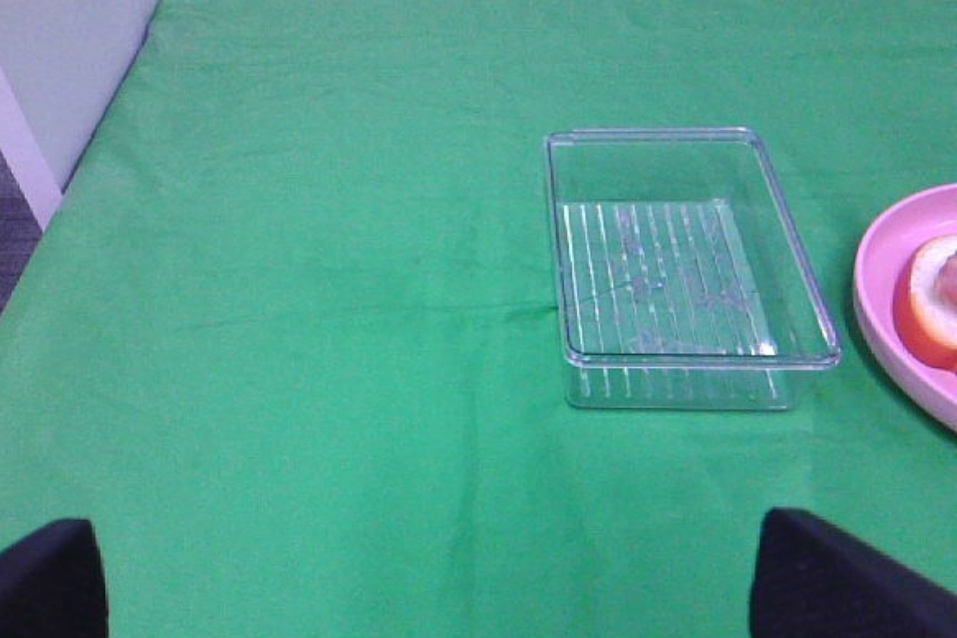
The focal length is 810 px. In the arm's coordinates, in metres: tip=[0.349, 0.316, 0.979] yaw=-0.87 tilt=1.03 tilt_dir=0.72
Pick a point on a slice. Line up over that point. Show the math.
Slice: at (926, 290)
Spot straight below the gripper: below the picture
Offset right in the picture ≈ 0.276 m
Offset up in the picture ≈ 0.260 m
Picture right, in the arm's axes = (cos(yaw), sin(yaw)) = (cos(-0.87), sin(-0.87)) = (0.645, -0.764)
Picture up, in the arm's axes = (-sin(yaw), cos(yaw)) = (0.764, 0.645)
Move = offset right × picture right + offset up × picture up = 0.276 × (0.645, -0.764) + 0.260 × (0.764, 0.645) = (0.377, -0.043) m
New position = tip + move = (0.349, 0.316) + (0.377, -0.043) = (0.726, 0.273) m
Distance to move = √(0.377² + (-0.043)²) = 0.379 m
Already lined up (within 0.02 m)? 0.379 ≥ 0.02, so no
